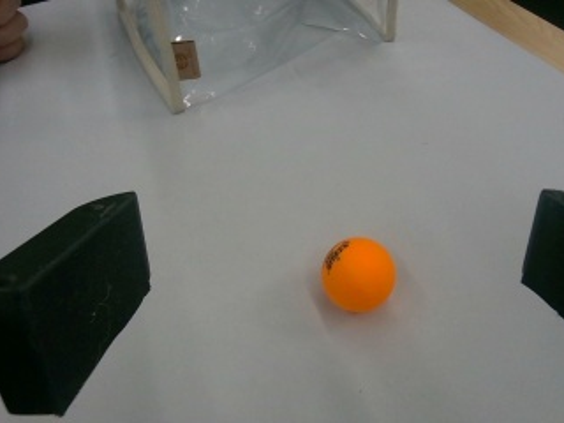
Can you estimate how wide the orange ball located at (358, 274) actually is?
approximately 1.4 in
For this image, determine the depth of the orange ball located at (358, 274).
approximately 7.6 in
